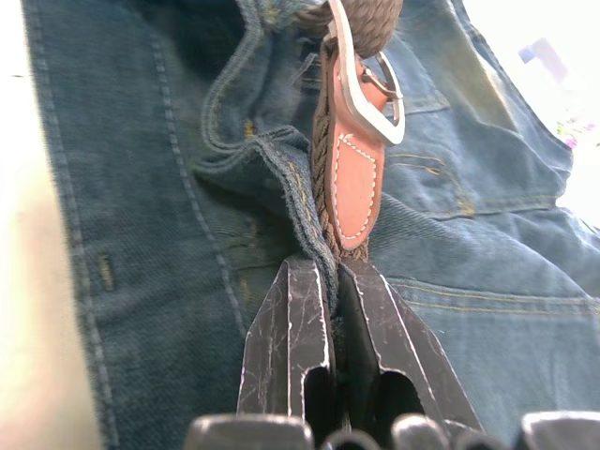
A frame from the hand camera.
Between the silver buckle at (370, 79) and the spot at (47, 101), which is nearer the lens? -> The spot at (47, 101)
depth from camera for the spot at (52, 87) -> Approximately 0.105 m
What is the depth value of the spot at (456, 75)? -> Approximately 0.309 m
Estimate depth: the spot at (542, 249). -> Approximately 0.234 m
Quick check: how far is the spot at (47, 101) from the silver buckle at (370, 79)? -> Approximately 0.101 m
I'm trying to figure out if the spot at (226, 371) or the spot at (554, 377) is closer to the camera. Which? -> The spot at (226, 371)
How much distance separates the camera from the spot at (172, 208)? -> Approximately 0.108 m
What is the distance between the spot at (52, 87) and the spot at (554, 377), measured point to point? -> Approximately 0.237 m
